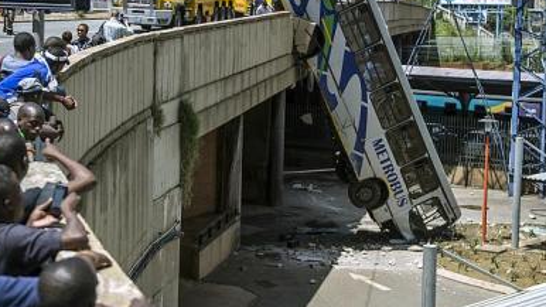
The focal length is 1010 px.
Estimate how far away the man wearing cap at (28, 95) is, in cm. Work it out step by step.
Edges: (35, 77), (12, 119)
Actual size ≈ 37.9 cm
Size in pixels = √((35 − 12)² + (119 − 77)²) = 48 px
Depth = focal length × actual size / size in pixels = 1010 × 37.9 / 48 = 797.5 cm
